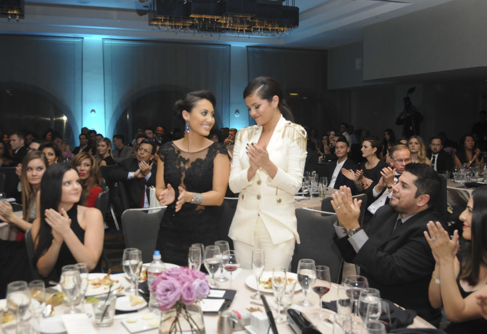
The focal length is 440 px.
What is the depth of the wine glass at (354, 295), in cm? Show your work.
Endpoints: (345, 279), (355, 314)
Real span ~ 15.3 cm
Span in the image = sqrt((355 - 345)**2 + (314 - 279)**2) = 36 px
Distance from the camera = focal length * real span / span in the image = 440 * 15.3 / 36 = 187.0 cm
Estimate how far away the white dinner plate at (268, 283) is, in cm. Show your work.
Endpoints: (245, 284), (297, 280)
Real span ~ 25.3 cm
Span in the image = sqrt((297 - 245)**2 + (284 - 280)**2) = 52 px
Distance from the camera = focal length * real span / span in the image = 440 * 25.3 / 52 = 214.1 cm
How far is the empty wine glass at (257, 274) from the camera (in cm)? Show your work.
Endpoints: (258, 249), (257, 300)
Real span ~ 22.9 cm
Span in the image = sqrt((258 - 257)**2 + (300 - 249)**2) = 51 px
Distance from the camera = focal length * real span / span in the image = 440 * 22.9 / 51 = 197.6 cm
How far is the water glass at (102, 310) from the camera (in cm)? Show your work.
Endpoints: (104, 296), (104, 327)
Real span ~ 11.9 cm
Span in the image = 327 - 296 = 31 px
Distance from the camera = focal length * real span / span in the image = 440 * 11.9 / 31 = 168.9 cm
